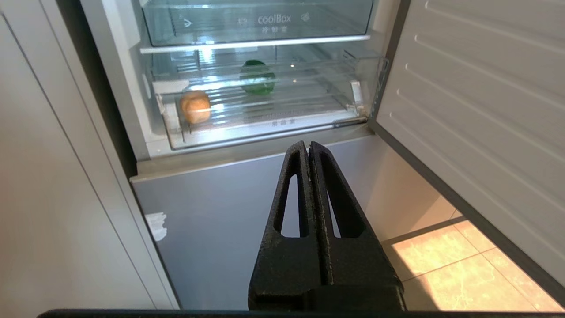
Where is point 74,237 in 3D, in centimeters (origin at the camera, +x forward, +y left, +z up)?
(71.6, 53.6, -20.1)

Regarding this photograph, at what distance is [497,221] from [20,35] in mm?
824

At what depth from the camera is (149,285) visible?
95.4cm

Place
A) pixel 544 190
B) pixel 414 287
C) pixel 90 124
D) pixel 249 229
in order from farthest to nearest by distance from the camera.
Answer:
pixel 414 287 → pixel 249 229 → pixel 90 124 → pixel 544 190

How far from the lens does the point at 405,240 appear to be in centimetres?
146.3

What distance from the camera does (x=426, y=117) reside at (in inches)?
21.52

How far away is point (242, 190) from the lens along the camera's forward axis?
0.730 metres

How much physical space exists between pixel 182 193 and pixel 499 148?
0.617m

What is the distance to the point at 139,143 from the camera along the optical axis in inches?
24.19

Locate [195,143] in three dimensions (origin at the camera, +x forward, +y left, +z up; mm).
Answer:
(653, 206, 34)

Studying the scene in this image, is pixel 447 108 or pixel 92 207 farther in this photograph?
pixel 92 207

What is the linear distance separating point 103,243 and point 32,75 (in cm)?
47.2

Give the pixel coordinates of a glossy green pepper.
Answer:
(257,76)

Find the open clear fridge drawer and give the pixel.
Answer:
(264, 126)

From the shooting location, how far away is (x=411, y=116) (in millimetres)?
580

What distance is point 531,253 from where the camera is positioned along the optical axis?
421 mm

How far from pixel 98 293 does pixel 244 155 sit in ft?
2.208

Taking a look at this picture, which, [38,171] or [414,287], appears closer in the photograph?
[38,171]

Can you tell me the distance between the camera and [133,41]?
1.675 feet
